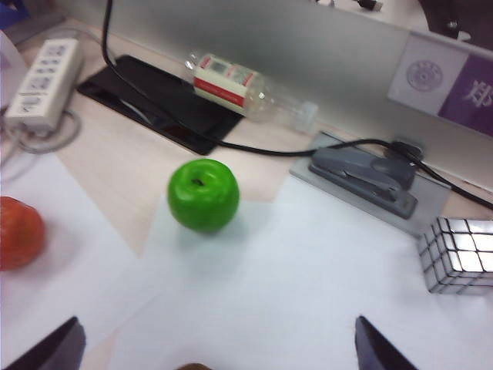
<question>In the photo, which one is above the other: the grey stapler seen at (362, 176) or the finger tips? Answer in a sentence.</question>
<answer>The grey stapler seen at (362, 176) appears above the finger tips in the photo.</answer>
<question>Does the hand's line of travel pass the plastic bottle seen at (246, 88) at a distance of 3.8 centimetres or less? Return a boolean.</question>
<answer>False</answer>
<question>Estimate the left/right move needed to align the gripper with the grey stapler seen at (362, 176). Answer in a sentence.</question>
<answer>To line the gripper up with the grey stapler seen at (362, 176), it needs to move 14 centimetres right.</answer>
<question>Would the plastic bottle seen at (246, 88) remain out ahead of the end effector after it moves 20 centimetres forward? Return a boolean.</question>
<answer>True</answer>
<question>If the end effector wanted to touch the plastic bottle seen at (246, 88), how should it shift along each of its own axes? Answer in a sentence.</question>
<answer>The TCP reaches the plastic bottle seen at (246, 88) after a tool-frame translation of 1 centimetre left, 6 centimetres down and 42 centimetres forward.</answer>
